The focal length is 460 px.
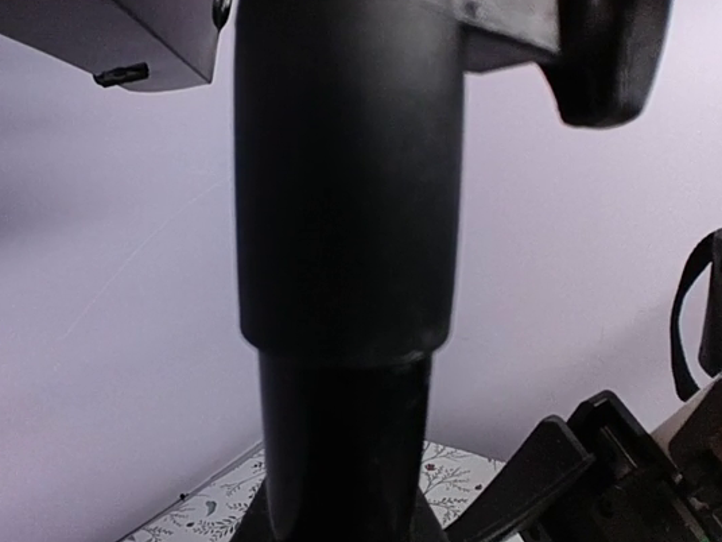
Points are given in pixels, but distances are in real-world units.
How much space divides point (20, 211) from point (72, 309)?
0.102 m

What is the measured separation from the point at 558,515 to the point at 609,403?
0.151ft

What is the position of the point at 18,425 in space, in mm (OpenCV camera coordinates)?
(-300, 140, 311)

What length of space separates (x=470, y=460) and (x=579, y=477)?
0.499m

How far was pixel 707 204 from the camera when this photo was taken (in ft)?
1.481

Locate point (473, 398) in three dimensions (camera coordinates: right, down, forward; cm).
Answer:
(16.5, 18.6, 64.2)

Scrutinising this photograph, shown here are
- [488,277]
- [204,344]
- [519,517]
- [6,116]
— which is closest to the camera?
[519,517]

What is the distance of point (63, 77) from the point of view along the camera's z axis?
0.309 meters

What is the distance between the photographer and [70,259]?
1.149ft

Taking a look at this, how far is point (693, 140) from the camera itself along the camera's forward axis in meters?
0.445

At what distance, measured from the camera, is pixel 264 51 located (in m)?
0.035

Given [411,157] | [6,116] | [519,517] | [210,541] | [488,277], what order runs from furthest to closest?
[488,277] > [210,541] > [6,116] > [519,517] > [411,157]

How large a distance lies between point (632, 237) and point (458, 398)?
0.332m

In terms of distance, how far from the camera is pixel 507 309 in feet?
1.964

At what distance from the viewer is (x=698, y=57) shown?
1.370ft

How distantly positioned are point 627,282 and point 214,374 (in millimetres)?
530

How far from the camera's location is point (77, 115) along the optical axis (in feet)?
1.083

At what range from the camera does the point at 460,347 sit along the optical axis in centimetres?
63.9

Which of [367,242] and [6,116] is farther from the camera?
[6,116]

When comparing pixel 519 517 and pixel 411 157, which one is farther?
pixel 519 517

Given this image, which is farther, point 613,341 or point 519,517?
point 613,341

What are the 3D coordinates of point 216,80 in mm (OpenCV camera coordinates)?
(-162, -215, 470)

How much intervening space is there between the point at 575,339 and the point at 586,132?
26.5 cm
